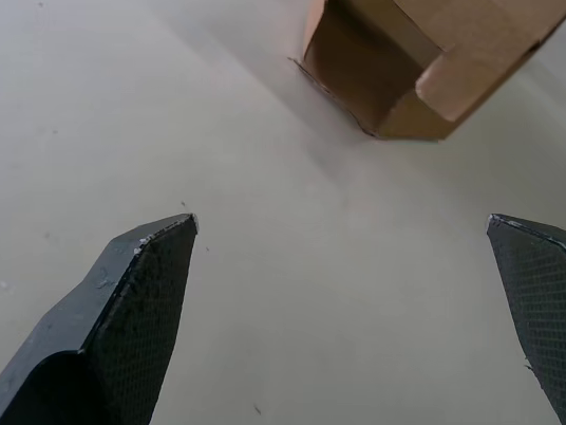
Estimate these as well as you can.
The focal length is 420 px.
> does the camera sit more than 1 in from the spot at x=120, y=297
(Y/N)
Y
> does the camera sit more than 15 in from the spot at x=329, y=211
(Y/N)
N
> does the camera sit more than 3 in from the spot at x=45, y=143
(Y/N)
Y
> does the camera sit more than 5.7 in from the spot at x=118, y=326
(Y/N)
N
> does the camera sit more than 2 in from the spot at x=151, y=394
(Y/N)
Y
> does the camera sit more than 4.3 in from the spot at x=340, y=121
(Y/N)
Y
